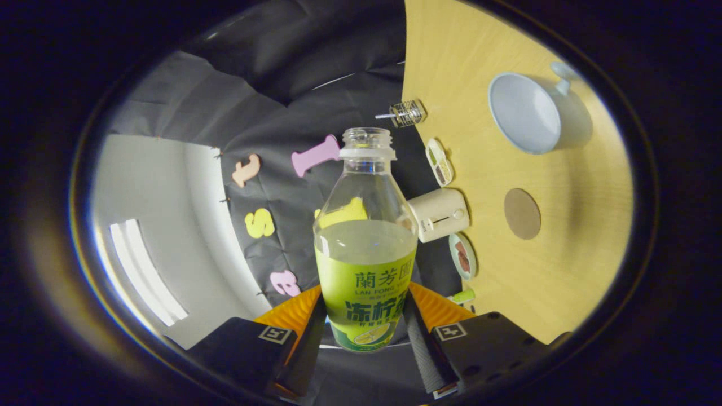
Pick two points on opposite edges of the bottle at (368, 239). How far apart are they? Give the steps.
True size ≈ 5.6 cm
Edges: (314, 243), (416, 236)
Size in the image = √((416 − 314)² + (243 − 236)²) = 102 px
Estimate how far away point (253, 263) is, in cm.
103.5
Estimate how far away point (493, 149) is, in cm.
28.8
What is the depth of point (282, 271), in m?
0.991
